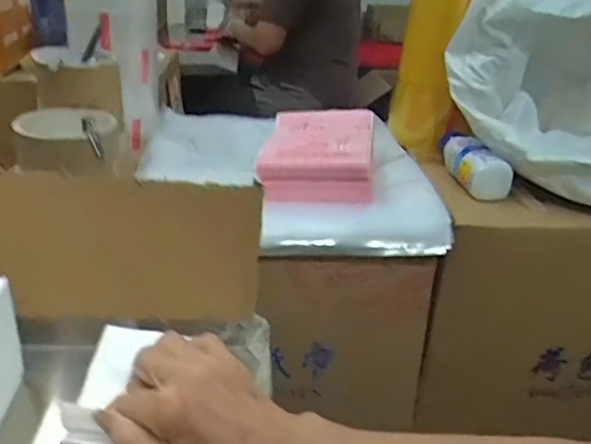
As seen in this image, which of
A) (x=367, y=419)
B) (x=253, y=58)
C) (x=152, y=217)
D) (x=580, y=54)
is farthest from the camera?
(x=253, y=58)

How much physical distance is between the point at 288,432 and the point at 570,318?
0.515 meters

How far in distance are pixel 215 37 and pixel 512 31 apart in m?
1.313

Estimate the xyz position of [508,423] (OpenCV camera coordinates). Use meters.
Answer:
(0.282, 0.266, 0.755)

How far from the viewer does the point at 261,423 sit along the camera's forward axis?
0.323 m

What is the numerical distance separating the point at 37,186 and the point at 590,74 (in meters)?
0.651

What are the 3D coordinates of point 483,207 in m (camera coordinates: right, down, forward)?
(0.206, -0.015, 0.625)

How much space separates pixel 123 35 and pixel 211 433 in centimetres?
55.5

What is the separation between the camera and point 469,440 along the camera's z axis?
0.349m

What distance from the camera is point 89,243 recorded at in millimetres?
465

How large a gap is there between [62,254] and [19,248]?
36 millimetres

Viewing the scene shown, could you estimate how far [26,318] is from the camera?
48.5 cm

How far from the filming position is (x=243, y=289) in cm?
49.3

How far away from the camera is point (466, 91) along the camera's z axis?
0.622 meters

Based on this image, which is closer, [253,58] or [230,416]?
[230,416]

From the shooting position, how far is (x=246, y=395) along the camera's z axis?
0.334 metres

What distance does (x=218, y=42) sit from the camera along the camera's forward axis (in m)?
1.733

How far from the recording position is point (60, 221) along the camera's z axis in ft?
1.509

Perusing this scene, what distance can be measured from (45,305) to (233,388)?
0.771 ft

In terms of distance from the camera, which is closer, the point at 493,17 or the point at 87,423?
the point at 87,423

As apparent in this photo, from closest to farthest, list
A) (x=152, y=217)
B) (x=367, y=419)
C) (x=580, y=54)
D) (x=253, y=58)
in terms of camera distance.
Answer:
1. (x=152, y=217)
2. (x=580, y=54)
3. (x=367, y=419)
4. (x=253, y=58)

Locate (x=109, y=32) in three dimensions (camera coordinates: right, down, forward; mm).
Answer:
(-228, -232, 690)

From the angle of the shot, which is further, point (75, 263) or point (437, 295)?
point (437, 295)
